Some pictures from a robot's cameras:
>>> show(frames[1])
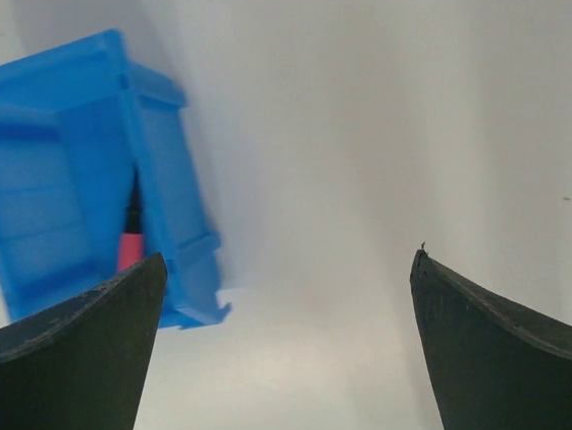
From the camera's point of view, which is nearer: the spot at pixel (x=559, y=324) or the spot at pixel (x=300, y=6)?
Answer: spot at pixel (x=559, y=324)
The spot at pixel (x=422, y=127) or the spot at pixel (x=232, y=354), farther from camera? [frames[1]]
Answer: spot at pixel (x=232, y=354)
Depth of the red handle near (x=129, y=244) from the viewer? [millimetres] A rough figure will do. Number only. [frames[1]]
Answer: 421
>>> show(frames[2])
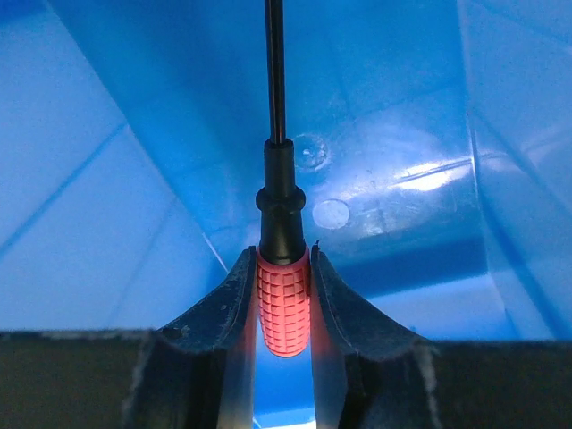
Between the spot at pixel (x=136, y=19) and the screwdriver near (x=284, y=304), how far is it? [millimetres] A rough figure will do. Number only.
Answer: 112
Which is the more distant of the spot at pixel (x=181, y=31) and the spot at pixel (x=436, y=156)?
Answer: spot at pixel (x=436, y=156)
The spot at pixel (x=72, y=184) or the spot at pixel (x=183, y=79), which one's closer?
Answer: spot at pixel (x=72, y=184)
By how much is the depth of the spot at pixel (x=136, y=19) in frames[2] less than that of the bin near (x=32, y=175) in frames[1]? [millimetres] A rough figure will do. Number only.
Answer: 257
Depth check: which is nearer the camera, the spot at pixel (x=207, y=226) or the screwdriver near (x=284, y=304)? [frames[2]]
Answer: screwdriver near (x=284, y=304)
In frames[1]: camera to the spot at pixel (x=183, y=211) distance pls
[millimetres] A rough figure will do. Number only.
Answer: 374
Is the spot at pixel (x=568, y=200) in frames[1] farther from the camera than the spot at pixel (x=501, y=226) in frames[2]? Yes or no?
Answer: Yes.
